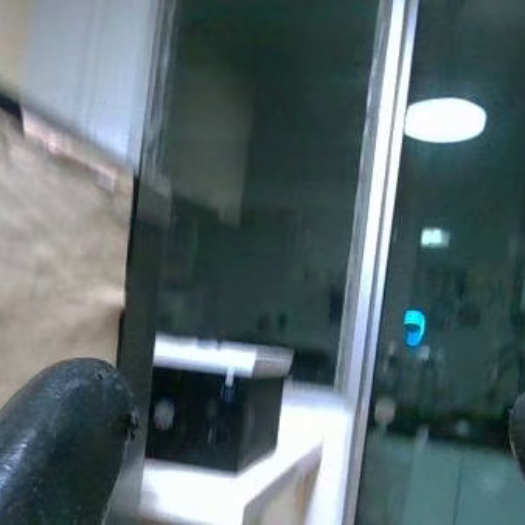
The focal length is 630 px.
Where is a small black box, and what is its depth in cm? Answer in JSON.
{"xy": [239, 423], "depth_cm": 78.0}
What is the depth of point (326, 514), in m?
1.088
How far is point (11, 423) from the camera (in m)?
0.072
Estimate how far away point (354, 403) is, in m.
1.087
